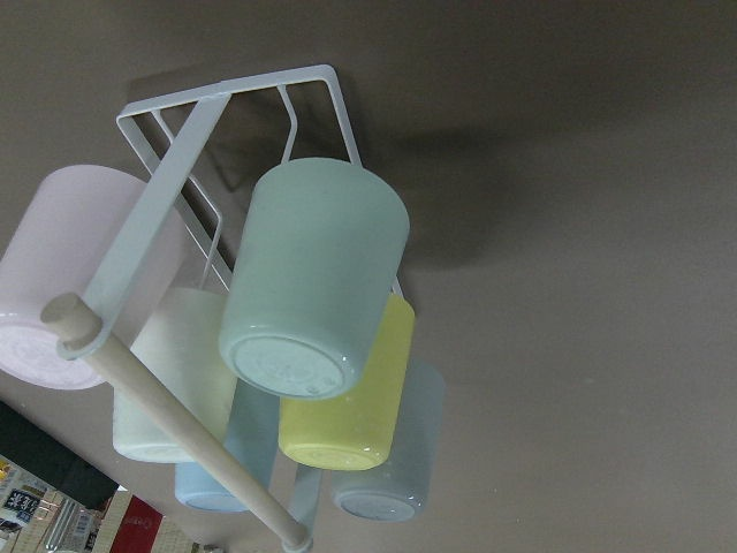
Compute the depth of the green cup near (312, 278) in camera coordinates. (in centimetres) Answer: 19.4
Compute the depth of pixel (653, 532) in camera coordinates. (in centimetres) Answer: 71.5
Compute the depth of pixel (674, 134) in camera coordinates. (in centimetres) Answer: 28.8
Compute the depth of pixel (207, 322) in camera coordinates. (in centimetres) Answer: 29.3
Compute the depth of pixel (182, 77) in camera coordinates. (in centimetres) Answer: 29.5
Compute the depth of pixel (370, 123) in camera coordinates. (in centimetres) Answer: 30.4
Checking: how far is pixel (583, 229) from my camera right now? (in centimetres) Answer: 34.4
